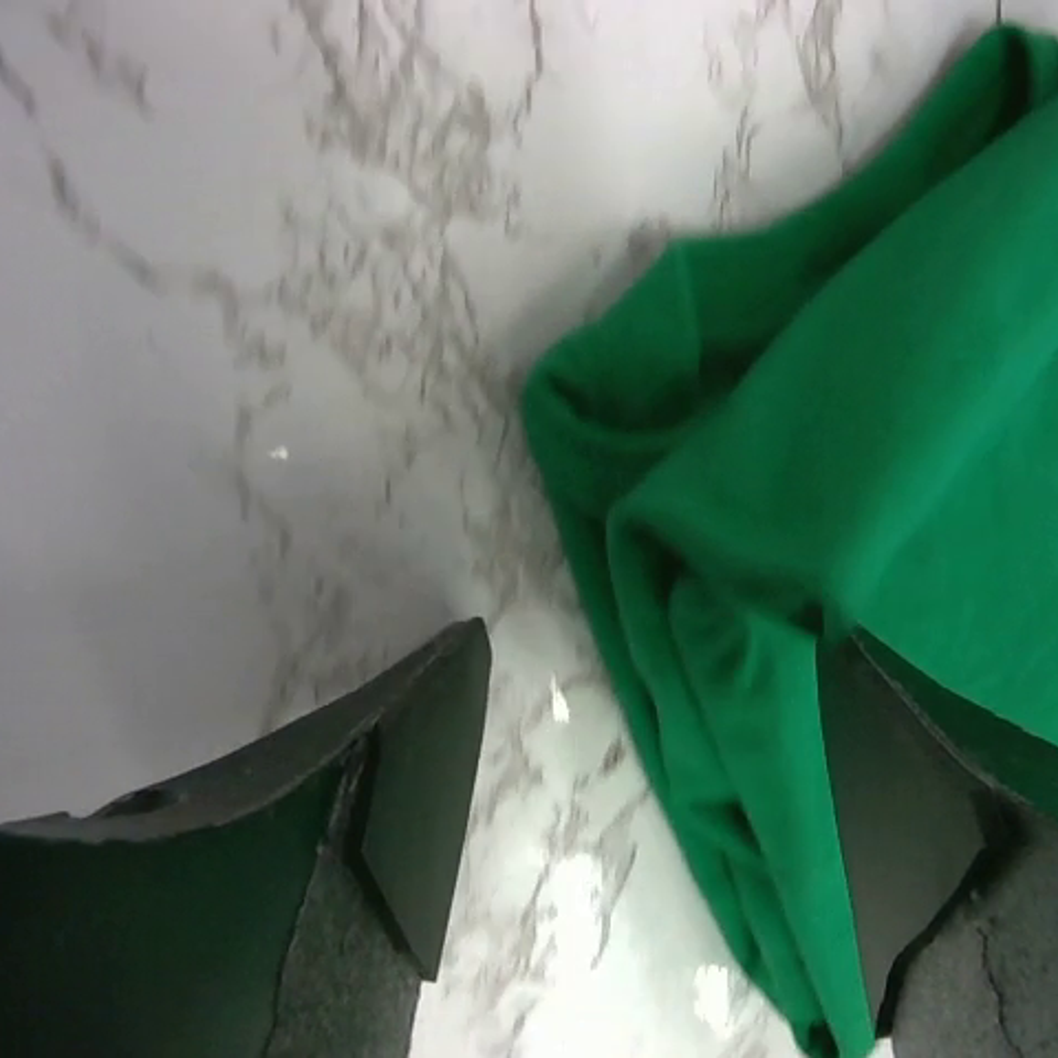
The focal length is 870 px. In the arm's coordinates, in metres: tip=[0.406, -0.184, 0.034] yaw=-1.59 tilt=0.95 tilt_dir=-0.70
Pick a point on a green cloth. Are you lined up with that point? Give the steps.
Green cloth: at (889, 413)
Where the gripper would land if lowered vertically: (613, 627)
Error right in the picture ≈ 0.032 m
Error up in the picture ≈ 0.039 m
Picture right, in the arm's axes = (cos(yaw), sin(yaw)) = (cos(-1.59), sin(-1.59)) = (-0.019, -1.000)
Picture up, in the arm's axes = (-sin(yaw), cos(yaw)) = (1.000, -0.019)
Move = error right · picture right + error up · picture up = 0.032 · (-0.019, -1.000) + 0.039 · (1.000, -0.019) = (0.038, -0.033) m
Goal = tip + move = (0.406, -0.184) + (0.038, -0.033) = (0.444, -0.217) m
Distance to move = √(0.038² + (-0.033)²) = 0.050 m
Lined up (within 0.02 m)? 0.050 ≥ 0.02, so no
